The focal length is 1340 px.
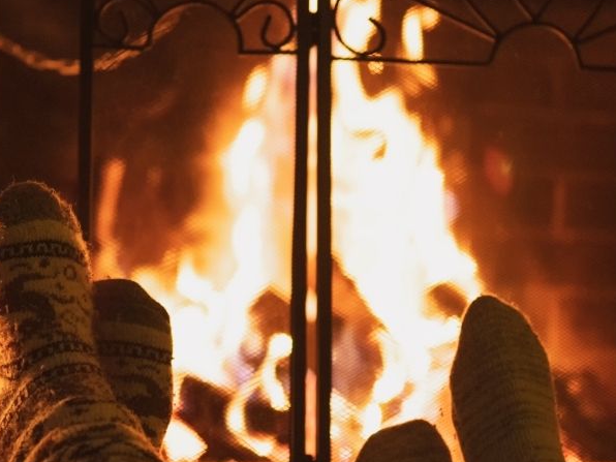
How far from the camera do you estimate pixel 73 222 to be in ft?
4.31

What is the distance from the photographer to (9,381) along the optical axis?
1.17 metres

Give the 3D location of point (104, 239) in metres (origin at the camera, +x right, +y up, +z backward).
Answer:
(-0.22, -0.01, -1.45)

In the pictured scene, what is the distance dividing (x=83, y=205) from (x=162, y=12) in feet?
0.74

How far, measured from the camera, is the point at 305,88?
142cm

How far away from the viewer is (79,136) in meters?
1.42

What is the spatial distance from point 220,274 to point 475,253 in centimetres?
30

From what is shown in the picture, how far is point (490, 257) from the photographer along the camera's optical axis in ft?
5.07

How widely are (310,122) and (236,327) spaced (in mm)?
247

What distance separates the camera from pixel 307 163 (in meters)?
1.41

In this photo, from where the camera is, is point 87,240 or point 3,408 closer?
point 3,408

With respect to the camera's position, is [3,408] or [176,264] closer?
[3,408]

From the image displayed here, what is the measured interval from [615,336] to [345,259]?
33cm

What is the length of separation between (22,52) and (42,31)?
36 mm

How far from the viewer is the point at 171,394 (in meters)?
1.33

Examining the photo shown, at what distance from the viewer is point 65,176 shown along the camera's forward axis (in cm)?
159

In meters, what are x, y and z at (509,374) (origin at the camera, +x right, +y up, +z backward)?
(0.19, -0.13, -1.24)

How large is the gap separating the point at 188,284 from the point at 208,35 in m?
0.27

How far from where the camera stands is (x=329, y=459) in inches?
54.6

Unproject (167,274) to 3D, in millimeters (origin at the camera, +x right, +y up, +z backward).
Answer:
(-155, -48, -1480)

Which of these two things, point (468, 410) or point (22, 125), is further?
point (22, 125)
